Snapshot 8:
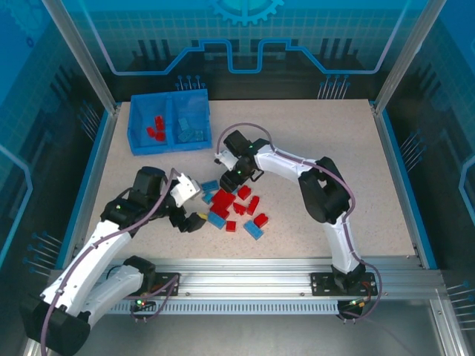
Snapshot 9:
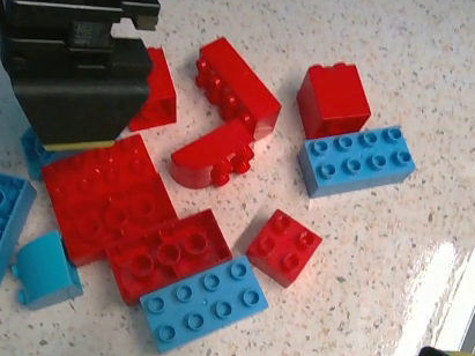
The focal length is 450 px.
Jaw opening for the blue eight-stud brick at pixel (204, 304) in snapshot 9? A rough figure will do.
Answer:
31 mm
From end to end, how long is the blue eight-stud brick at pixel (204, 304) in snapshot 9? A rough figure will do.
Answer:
64 mm
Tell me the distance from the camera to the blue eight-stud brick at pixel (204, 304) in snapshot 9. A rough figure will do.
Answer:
240 mm
